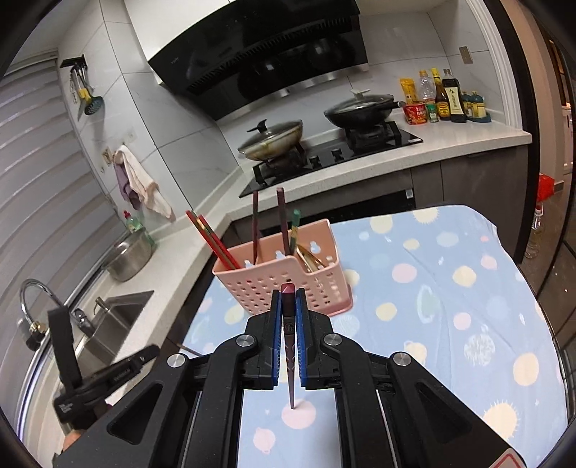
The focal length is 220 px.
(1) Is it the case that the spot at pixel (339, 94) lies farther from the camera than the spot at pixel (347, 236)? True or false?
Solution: True.
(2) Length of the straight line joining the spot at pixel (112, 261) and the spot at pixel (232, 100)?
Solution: Approx. 0.956 m.
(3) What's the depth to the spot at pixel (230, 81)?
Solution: Approx. 0.855 m.
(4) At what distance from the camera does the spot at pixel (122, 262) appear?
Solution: Approx. 0.688 m.
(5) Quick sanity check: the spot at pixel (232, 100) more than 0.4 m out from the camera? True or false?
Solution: True.
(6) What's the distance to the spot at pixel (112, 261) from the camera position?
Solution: Approx. 0.650 m.
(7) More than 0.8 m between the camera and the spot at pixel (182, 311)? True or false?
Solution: False.
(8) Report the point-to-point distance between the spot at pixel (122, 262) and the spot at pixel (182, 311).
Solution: Approx. 0.425 m.
